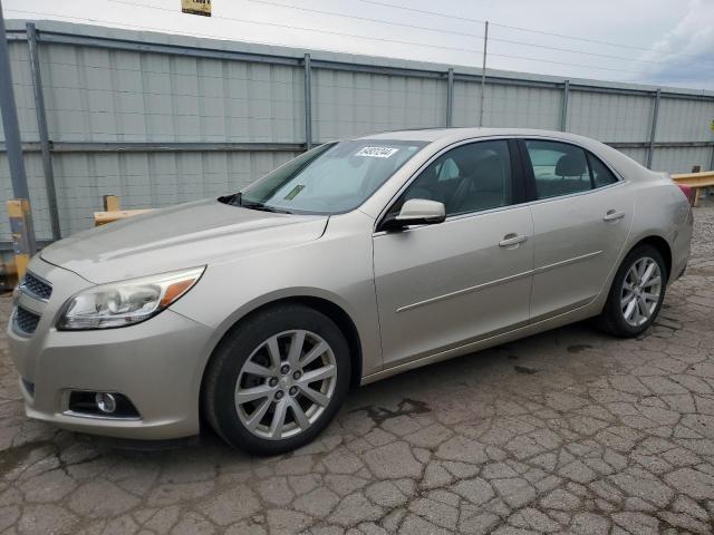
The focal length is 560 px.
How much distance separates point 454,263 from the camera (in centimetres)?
313

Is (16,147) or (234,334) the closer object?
(234,334)

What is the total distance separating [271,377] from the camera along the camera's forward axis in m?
2.67

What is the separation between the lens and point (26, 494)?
8.24ft

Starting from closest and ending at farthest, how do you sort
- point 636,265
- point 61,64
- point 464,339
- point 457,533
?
point 457,533 < point 464,339 < point 636,265 < point 61,64

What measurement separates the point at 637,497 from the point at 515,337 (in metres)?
1.33

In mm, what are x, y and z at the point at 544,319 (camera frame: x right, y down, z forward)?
(1238, 342, 3711)

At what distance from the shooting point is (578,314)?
3926mm

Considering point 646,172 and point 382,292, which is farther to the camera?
point 646,172

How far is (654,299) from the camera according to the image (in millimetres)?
4340

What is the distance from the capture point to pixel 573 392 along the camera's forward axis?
3443mm

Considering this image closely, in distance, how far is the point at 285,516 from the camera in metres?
2.35

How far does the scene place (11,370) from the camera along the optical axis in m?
3.81

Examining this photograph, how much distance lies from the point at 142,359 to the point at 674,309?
4.59m

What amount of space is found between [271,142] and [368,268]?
5.56m

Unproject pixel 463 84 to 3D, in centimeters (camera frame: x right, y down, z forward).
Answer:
(184, -317, 973)

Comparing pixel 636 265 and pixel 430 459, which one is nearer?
pixel 430 459

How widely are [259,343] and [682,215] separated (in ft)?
11.6

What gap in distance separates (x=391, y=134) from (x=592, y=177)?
4.87 ft

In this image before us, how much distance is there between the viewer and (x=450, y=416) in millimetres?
3162

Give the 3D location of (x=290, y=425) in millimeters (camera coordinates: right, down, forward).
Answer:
(-329, 783, 2795)

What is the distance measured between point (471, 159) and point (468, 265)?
2.36 ft

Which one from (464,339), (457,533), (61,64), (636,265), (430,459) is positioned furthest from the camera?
(61,64)
